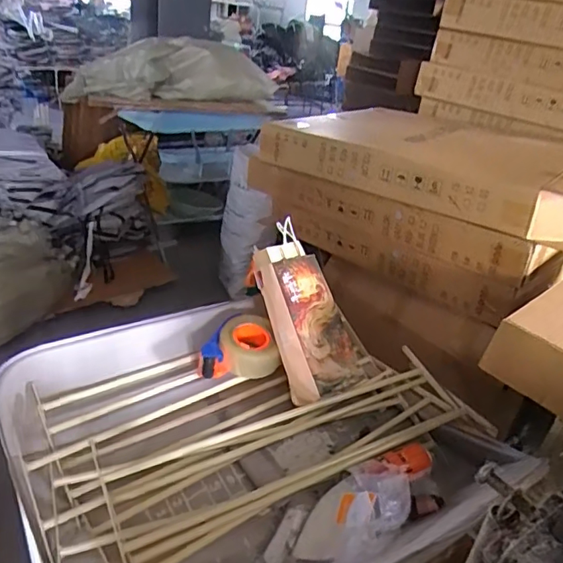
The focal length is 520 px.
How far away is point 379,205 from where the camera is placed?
141.0cm

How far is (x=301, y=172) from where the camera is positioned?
5.113 feet

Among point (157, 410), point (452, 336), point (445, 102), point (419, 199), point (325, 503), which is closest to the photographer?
point (325, 503)

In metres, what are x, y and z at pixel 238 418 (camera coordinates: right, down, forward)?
(-0.087, 0.281, 1.070)

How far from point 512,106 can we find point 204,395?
1.528m

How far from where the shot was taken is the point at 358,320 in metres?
1.695

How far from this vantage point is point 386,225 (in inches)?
55.99

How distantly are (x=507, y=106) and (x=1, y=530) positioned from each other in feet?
8.538

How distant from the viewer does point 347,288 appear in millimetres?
1679

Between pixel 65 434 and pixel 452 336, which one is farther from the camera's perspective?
pixel 452 336

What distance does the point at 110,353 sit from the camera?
3.461 feet

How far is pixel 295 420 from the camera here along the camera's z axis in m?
1.041

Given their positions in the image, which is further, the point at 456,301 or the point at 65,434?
the point at 456,301

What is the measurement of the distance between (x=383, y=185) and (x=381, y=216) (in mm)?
97

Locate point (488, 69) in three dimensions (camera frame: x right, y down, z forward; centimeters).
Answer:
(75.4, -77.3, 190.9)

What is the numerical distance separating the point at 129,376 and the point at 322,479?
43.1 cm

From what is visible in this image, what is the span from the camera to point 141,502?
869mm

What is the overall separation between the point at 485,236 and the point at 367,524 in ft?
2.434

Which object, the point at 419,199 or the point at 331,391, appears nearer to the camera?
the point at 331,391

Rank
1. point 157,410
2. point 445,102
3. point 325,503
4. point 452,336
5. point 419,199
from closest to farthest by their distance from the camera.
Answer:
point 325,503, point 157,410, point 419,199, point 452,336, point 445,102

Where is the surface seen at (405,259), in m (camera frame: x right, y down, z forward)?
(0.336, -0.060, 1.420)

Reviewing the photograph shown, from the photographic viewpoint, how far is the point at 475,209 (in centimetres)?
122.4

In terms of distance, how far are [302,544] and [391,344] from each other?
885mm
